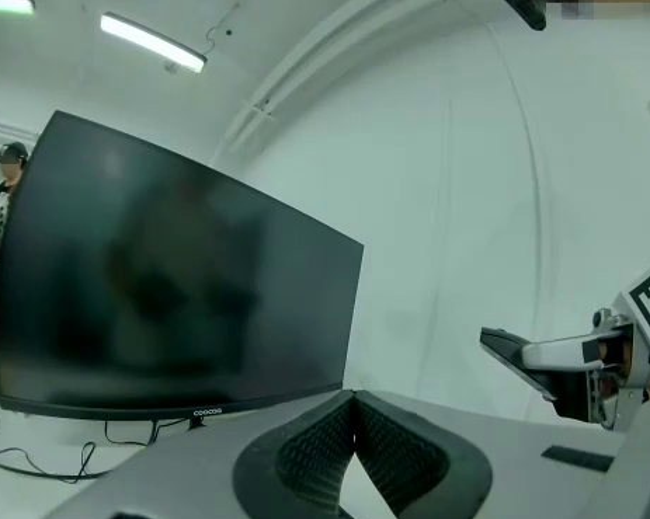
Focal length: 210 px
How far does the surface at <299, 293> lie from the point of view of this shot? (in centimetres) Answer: approximately 38.2 cm
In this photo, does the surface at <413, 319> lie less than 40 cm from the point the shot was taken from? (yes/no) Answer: no
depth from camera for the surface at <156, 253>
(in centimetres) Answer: approximately 23.4 cm
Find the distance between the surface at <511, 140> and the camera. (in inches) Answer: approximately 20.7 in
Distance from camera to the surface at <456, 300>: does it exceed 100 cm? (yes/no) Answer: no
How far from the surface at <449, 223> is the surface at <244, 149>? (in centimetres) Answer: approximately 303.3 cm
